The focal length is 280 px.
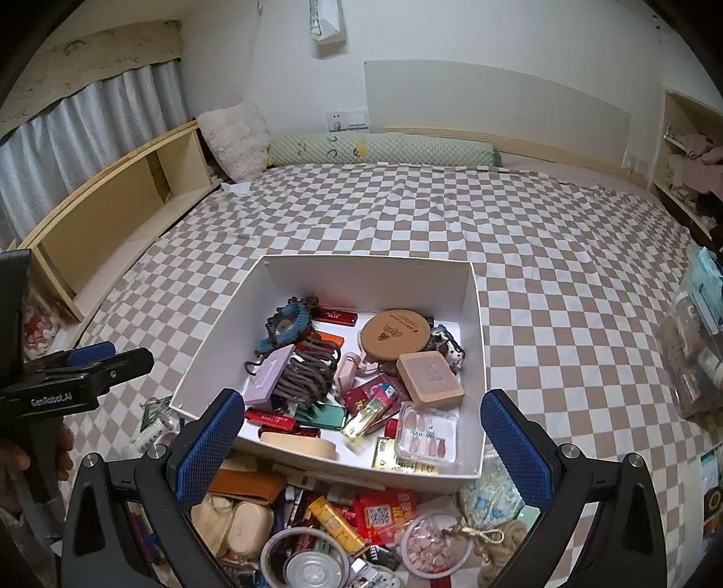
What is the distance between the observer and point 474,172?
809 millimetres

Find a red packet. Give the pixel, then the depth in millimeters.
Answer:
[384,511], 233 millimeters

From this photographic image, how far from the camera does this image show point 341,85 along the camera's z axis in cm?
83.3

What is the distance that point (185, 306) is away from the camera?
0.502 meters

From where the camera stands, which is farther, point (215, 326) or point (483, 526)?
point (215, 326)

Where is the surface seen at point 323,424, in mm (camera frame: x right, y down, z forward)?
(-50, 140, 320)

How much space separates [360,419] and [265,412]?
0.415 feet

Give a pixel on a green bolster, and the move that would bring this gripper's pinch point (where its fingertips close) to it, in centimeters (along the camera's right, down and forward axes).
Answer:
[384,152], offset (7.2, -61.7, 77.2)

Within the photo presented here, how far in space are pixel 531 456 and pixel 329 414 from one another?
28.9cm

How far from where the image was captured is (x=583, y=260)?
0.479m

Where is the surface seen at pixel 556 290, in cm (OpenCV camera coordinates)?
(36.2, -3.9, 43.6)

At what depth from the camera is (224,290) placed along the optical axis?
0.529m

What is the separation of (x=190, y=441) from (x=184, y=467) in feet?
0.041

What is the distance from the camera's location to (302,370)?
1.126 feet

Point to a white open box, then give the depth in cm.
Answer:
[476,326], 28.3 cm

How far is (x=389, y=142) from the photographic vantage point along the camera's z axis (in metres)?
0.897

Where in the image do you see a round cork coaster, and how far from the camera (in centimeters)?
(395, 335), 38.1 centimeters

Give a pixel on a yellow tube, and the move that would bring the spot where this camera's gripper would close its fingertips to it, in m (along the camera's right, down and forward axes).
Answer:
(336, 520), offset (-0.029, 0.180, 0.098)

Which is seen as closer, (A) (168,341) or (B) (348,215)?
(A) (168,341)

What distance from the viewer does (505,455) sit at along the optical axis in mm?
85

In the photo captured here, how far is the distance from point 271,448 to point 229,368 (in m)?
0.172

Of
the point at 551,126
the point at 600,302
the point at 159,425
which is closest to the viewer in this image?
the point at 159,425
